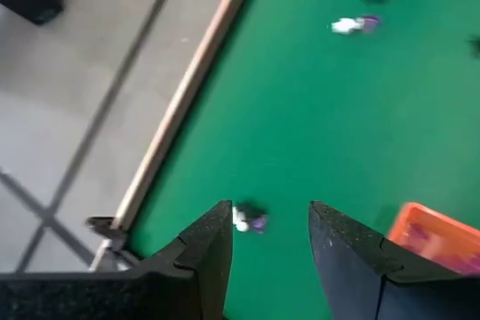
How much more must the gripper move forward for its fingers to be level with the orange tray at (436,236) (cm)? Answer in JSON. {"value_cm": 16.9}
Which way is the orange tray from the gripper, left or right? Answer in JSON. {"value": "right"}
